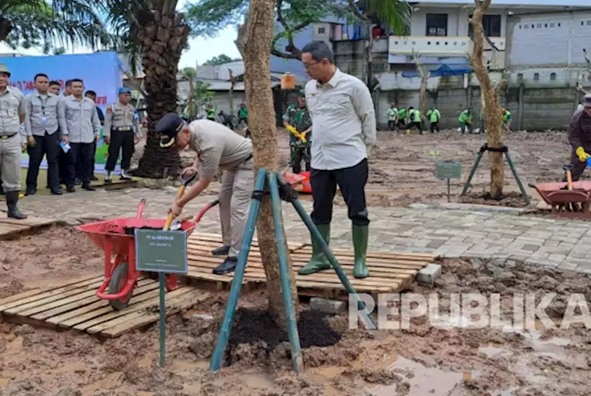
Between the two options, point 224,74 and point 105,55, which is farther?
point 224,74

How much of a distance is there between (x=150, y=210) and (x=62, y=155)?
2.51 m

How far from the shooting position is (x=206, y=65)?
4267cm

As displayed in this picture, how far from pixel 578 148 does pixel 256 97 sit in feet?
19.3

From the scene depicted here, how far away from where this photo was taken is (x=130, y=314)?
4163mm

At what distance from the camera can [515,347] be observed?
12.3 feet

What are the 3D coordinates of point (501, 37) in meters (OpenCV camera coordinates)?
(10.90, -8.46, 34.36)

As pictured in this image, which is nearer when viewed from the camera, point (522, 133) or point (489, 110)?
point (489, 110)

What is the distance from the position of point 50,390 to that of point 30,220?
4.18m

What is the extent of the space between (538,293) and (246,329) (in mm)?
2115

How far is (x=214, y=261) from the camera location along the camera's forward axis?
5267mm

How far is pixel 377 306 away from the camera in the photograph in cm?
431

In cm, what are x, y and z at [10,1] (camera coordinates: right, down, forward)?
(-589, -407, 1333)

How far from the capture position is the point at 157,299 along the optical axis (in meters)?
4.49

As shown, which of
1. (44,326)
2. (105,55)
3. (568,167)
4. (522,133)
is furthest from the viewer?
(522,133)

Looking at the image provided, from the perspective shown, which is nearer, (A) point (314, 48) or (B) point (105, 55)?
(A) point (314, 48)

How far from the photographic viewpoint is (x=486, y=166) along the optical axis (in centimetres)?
1482

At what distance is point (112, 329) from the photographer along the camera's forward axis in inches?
153

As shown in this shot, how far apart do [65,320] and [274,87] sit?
2903 cm

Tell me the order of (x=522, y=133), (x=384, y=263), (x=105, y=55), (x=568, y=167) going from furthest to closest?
(x=522, y=133)
(x=105, y=55)
(x=568, y=167)
(x=384, y=263)

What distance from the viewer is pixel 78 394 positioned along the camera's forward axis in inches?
125

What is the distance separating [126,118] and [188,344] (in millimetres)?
7189

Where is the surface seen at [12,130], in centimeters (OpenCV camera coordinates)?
(-293, -70, 672)
